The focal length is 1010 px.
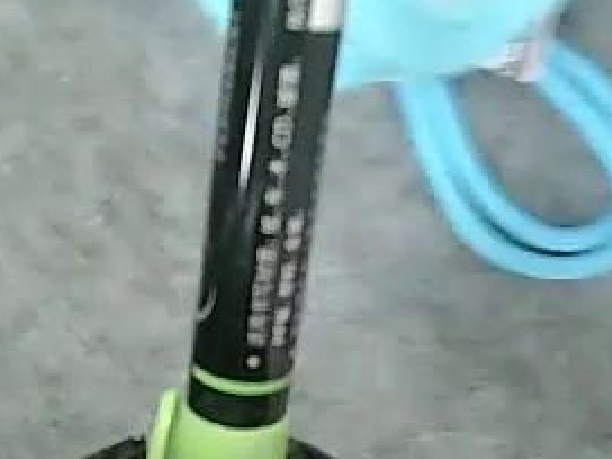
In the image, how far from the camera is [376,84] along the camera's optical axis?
8.82 inches

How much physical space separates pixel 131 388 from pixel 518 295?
93 millimetres

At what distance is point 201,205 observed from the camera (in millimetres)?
226

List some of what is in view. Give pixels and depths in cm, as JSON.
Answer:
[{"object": "black pen", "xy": [277, 111], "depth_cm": 10.7}]

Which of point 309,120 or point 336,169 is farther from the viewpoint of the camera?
point 336,169

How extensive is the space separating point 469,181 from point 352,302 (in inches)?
1.49

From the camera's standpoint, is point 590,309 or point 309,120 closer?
point 309,120

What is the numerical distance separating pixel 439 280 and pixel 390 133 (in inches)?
1.42

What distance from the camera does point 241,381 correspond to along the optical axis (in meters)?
0.118

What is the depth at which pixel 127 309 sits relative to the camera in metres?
0.229

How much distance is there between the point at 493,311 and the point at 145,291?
8.1 cm

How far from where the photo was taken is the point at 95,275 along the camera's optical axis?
0.227m

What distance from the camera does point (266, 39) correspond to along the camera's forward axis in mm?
105

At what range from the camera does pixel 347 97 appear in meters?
0.224

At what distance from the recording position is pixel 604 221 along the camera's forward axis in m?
0.237

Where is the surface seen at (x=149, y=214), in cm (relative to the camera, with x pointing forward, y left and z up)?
(22.5, 3.5, 0.3)

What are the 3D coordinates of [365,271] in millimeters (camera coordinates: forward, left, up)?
(233, -14, -10)
